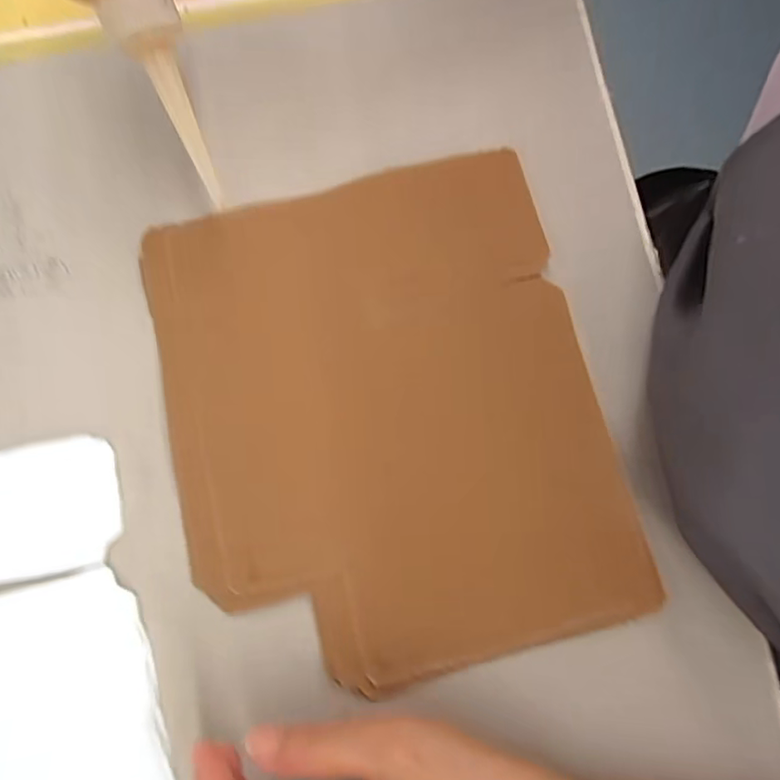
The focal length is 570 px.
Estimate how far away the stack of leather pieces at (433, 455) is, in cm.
27.4
